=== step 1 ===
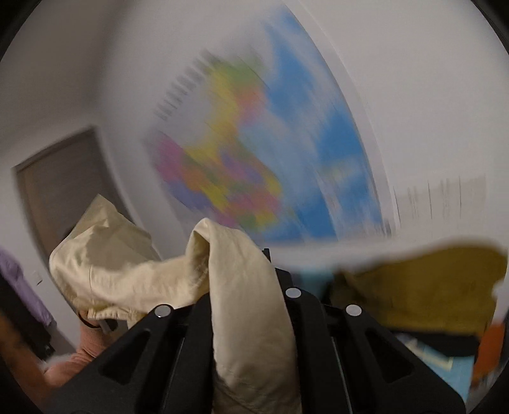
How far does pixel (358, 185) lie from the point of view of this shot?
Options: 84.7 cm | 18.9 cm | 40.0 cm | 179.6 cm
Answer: 40.0 cm
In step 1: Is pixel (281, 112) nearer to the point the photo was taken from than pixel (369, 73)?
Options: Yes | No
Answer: No
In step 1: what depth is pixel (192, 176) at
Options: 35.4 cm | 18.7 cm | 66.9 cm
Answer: 66.9 cm
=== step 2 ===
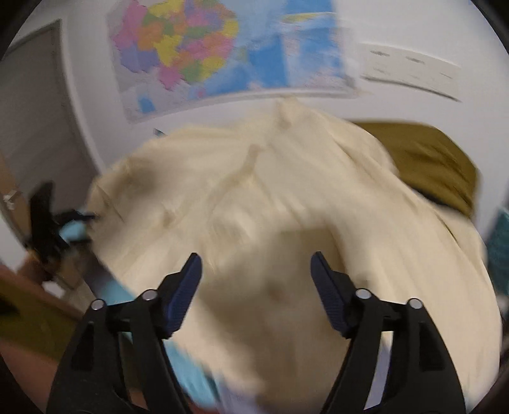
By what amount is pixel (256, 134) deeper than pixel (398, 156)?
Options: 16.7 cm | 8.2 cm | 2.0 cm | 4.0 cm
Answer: 16.7 cm
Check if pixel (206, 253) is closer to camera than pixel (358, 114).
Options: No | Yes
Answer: Yes
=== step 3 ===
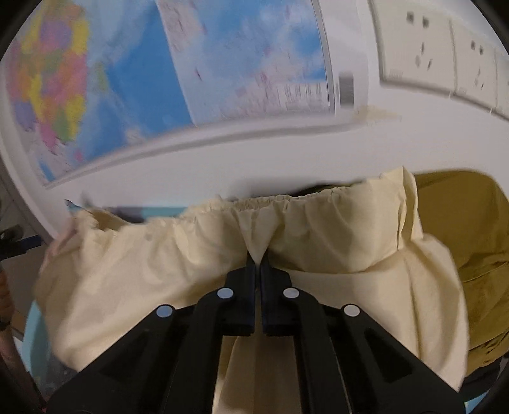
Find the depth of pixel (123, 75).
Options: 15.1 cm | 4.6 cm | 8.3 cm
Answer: 15.1 cm
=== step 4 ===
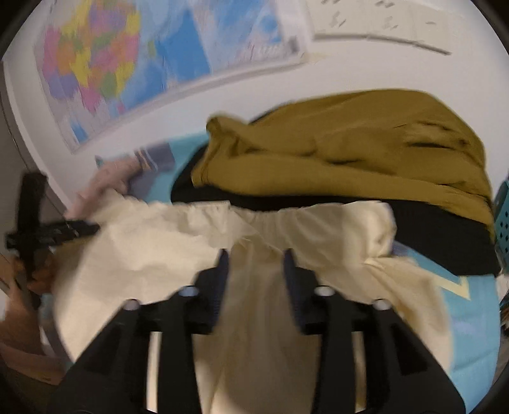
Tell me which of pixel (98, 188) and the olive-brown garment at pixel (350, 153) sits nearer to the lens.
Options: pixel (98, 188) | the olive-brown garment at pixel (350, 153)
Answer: the olive-brown garment at pixel (350, 153)
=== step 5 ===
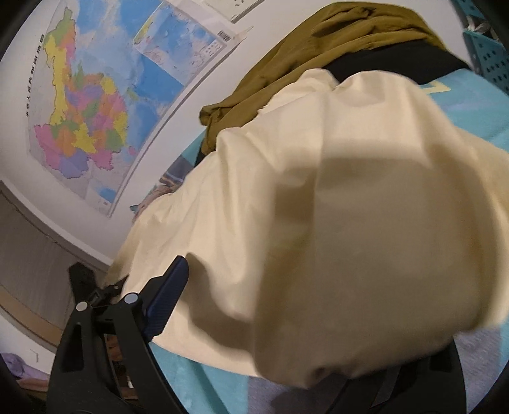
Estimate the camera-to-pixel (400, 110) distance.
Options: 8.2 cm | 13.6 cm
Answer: 8.2 cm
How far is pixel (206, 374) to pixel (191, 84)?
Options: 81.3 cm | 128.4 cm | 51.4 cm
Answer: 51.4 cm
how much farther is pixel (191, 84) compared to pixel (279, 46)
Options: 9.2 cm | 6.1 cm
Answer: 9.2 cm
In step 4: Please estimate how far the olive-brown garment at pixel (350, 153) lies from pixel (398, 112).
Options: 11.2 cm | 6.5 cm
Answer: 11.2 cm
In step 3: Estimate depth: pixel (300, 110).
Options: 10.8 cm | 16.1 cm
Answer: 16.1 cm
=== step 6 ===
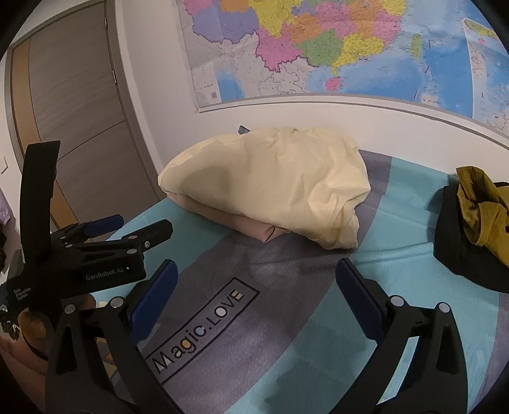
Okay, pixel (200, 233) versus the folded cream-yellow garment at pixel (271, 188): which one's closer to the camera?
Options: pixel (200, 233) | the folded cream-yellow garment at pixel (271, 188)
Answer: the folded cream-yellow garment at pixel (271, 188)
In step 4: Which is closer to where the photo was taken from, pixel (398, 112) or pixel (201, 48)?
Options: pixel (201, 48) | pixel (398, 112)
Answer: pixel (398, 112)
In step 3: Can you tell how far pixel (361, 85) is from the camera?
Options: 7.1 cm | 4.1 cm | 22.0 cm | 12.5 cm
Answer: 12.5 cm
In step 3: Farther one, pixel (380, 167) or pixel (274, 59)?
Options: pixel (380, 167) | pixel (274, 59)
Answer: pixel (380, 167)
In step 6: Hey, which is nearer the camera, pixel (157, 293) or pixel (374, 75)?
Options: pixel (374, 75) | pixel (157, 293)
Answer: pixel (157, 293)
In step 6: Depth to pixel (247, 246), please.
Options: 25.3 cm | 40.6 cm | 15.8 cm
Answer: 25.3 cm
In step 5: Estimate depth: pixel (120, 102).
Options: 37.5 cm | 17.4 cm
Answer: 37.5 cm
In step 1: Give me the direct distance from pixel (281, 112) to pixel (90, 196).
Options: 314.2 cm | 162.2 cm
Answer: 162.2 cm
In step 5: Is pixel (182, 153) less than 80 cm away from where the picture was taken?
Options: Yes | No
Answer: Yes
